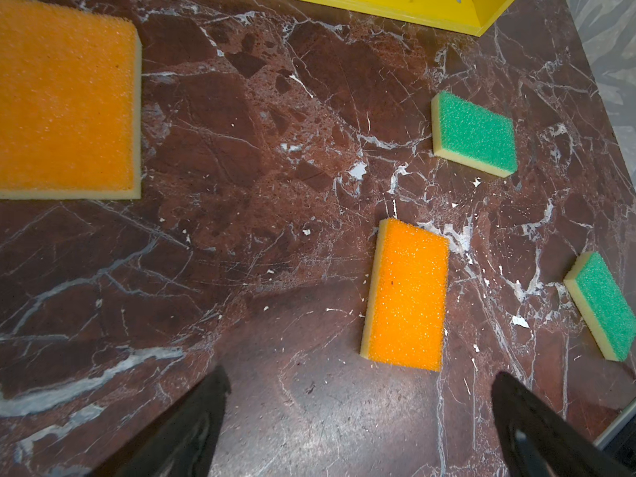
For the tool tip to get to the green sponge near (473, 139), move it 0.134 m to the right, 0.038 m up and 0.261 m forward.
The orange rectangular sponge near (406, 299) lies roughly 0.144 m from the fingertips.
